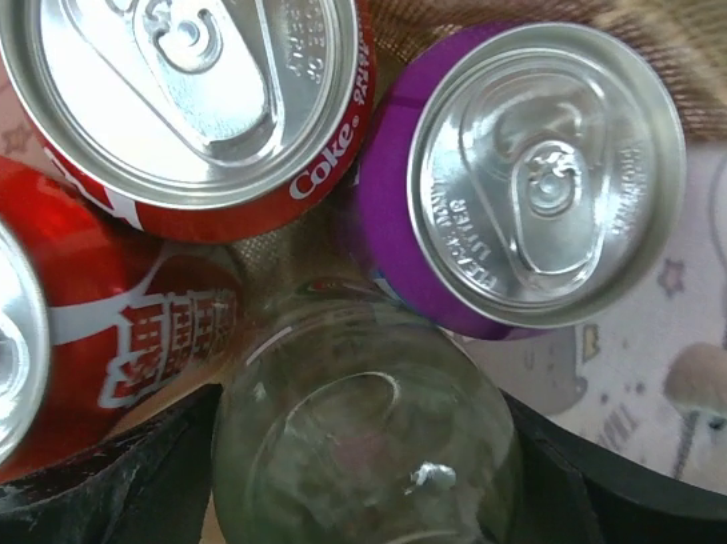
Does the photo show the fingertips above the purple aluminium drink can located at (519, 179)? no
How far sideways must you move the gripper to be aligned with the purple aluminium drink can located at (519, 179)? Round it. right: 3 cm
